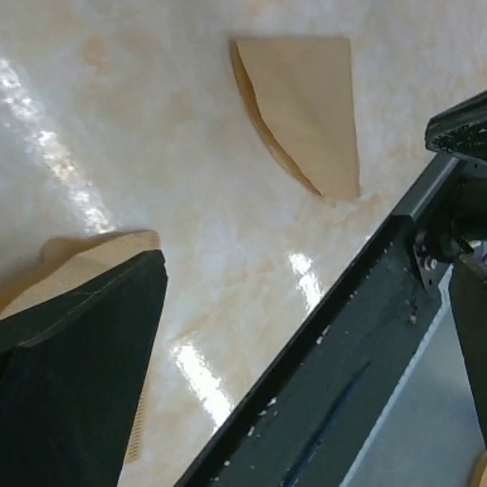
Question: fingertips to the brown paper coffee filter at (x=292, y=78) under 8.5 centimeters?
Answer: no

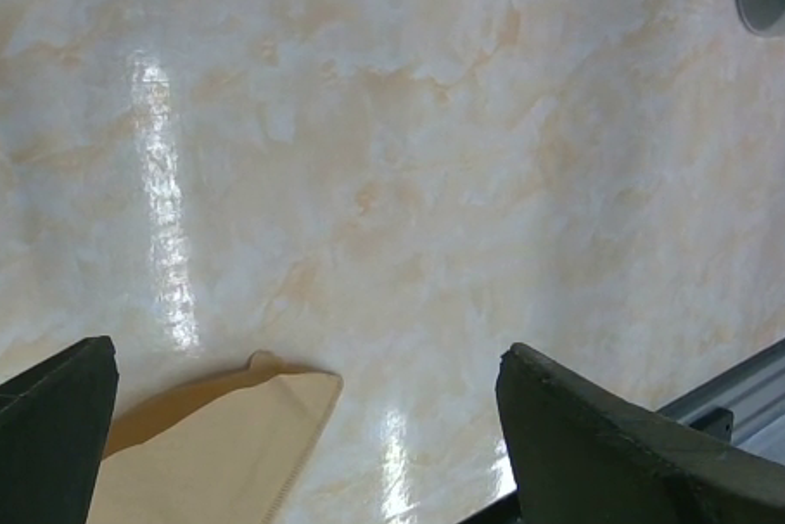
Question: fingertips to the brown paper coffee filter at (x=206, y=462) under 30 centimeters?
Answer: yes

